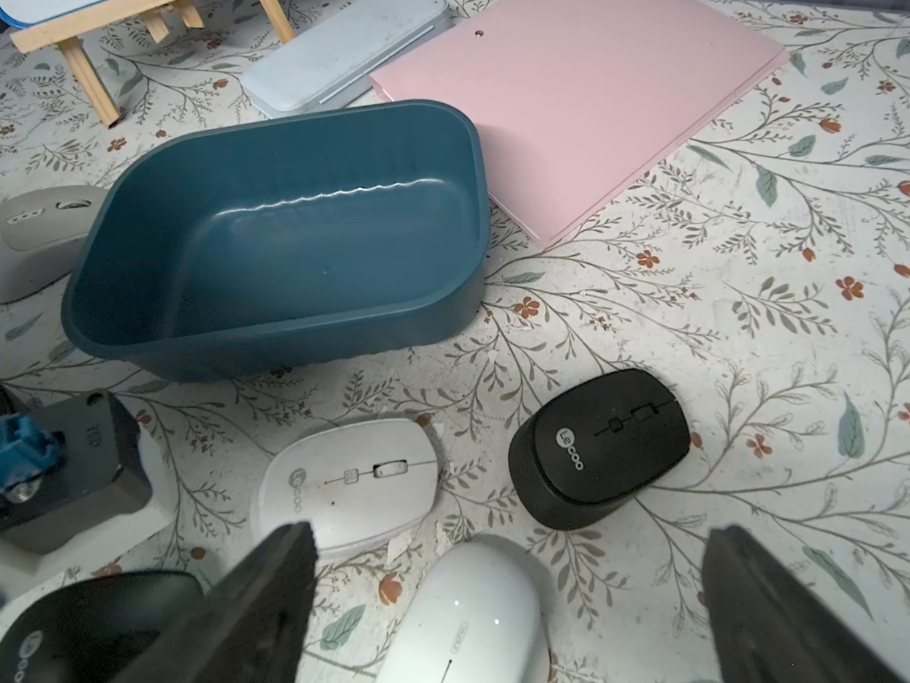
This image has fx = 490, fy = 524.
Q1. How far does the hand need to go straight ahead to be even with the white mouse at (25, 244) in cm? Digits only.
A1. 25.0

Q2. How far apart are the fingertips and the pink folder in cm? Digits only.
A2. 42.5

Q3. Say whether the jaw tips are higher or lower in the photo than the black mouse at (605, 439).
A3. lower

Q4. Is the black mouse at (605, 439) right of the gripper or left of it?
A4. right

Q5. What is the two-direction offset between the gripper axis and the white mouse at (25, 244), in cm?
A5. left: 34.5 and down: 5.1

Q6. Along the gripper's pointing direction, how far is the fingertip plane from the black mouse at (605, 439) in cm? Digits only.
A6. 12.5

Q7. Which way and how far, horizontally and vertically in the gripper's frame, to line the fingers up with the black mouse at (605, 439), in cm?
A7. right: 4.5 and down: 9.5

